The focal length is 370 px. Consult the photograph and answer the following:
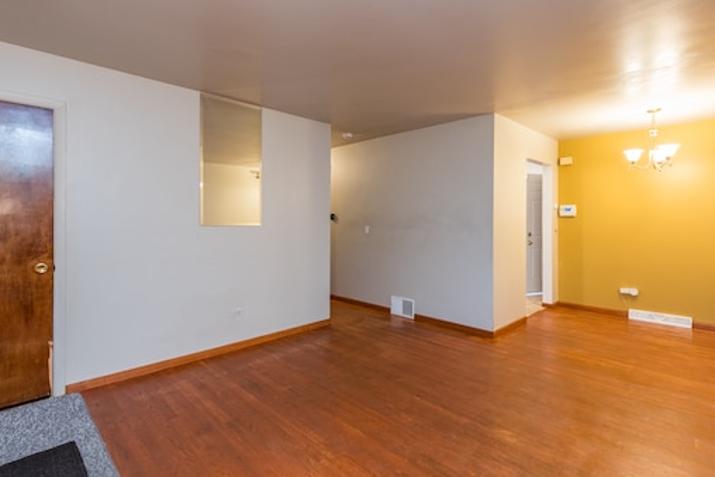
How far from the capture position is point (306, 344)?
13.3ft

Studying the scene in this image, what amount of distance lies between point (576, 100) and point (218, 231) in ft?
12.5

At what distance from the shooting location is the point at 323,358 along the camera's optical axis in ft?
12.0

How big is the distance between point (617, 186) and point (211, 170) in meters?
5.18

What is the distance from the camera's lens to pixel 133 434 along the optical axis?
95.8 inches

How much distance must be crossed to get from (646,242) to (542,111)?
2398 millimetres

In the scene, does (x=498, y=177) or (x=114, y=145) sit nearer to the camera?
(x=114, y=145)

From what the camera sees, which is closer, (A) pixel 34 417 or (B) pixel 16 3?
(A) pixel 34 417

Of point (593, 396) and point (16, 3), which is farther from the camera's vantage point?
point (593, 396)

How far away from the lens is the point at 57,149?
283 cm

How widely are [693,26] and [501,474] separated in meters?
2.86

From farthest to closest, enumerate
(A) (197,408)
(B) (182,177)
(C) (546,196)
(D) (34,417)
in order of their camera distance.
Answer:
(C) (546,196) > (B) (182,177) > (A) (197,408) > (D) (34,417)

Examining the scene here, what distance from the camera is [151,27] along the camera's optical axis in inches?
91.8

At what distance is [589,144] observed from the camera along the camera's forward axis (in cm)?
522

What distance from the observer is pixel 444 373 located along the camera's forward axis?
3.26 m

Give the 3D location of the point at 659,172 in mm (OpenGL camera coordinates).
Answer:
(3918, 862, -4606)

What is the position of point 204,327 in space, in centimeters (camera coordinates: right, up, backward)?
(-145, -84, -367)

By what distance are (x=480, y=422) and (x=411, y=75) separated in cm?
265

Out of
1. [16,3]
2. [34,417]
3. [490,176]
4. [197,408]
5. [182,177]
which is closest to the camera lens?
[34,417]

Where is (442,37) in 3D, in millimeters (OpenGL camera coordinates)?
(567, 1334, -2369)

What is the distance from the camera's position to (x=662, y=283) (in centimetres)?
465

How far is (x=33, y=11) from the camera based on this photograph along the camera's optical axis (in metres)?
2.19

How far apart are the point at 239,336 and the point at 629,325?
185 inches
